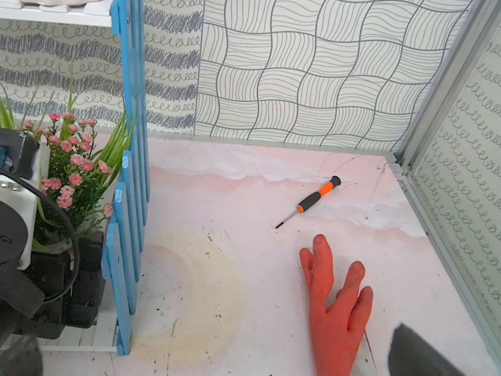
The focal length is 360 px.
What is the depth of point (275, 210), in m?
0.51
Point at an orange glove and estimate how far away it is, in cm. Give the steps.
Location: (340, 321)
Endpoints: (310, 335), (365, 328)
Size in the image = sqrt((365 - 310)^2 + (335 - 328)^2) = 55 px
Physical size: about 5.5 cm
Depth = focal length * physical size / size in the image = 360 * 5.5 / 55 = 36.0 cm
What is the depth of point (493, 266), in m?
0.48
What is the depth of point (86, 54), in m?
0.55
